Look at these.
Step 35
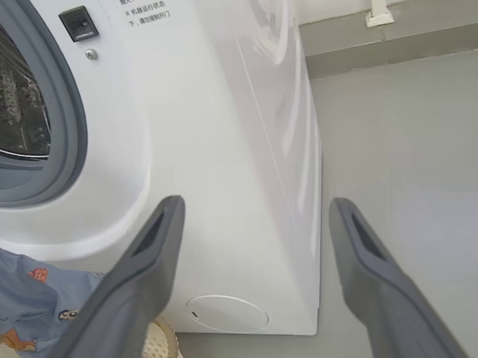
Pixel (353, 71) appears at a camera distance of 82 cm.
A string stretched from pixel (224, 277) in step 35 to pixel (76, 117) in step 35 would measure 22 cm.
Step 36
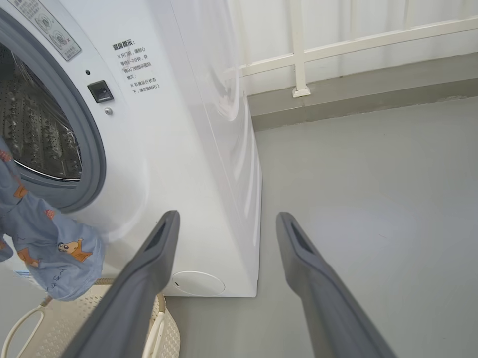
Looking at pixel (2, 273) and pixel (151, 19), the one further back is pixel (2, 273).
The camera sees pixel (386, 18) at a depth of 77 cm.
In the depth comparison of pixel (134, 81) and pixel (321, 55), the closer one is pixel (134, 81).
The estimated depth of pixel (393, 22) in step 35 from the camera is 80 cm.
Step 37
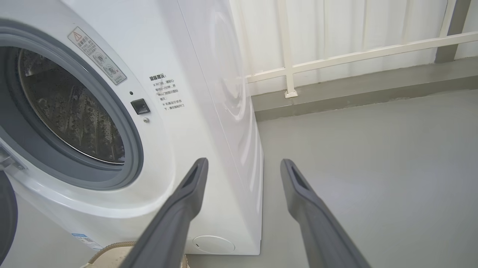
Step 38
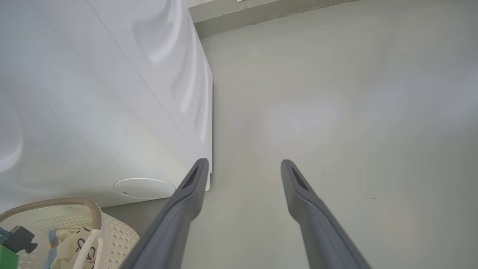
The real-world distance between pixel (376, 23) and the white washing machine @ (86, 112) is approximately 73 cm.
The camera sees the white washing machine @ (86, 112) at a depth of 18 cm.
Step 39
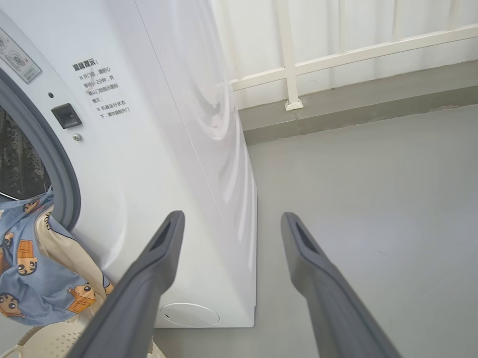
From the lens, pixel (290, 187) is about 68 cm away.
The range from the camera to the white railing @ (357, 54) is 78 cm.
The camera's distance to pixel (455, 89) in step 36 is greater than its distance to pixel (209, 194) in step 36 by 47 cm.
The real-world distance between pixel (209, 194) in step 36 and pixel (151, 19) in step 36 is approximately 19 cm.
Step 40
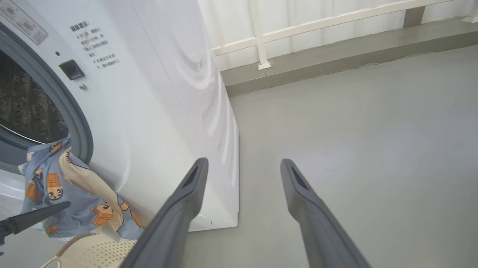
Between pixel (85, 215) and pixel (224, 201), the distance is 25 cm.
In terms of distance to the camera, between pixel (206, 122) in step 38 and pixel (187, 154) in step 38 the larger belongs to pixel (206, 122) in step 38.
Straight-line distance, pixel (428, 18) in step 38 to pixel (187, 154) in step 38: 76 cm.
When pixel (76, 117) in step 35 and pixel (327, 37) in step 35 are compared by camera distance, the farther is pixel (327, 37) in step 35.
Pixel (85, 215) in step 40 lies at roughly 31 cm from the camera.
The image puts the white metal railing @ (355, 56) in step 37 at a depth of 80 cm.
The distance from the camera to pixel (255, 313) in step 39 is 46 cm.
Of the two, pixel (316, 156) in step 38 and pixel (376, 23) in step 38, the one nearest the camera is pixel (316, 156) in step 38.
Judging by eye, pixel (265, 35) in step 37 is 79 cm from the camera.
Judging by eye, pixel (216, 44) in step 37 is 31 cm from the camera.
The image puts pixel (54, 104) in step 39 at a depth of 21 cm.
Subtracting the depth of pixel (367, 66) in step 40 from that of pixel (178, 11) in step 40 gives -45 cm.
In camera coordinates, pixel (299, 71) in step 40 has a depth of 80 cm.
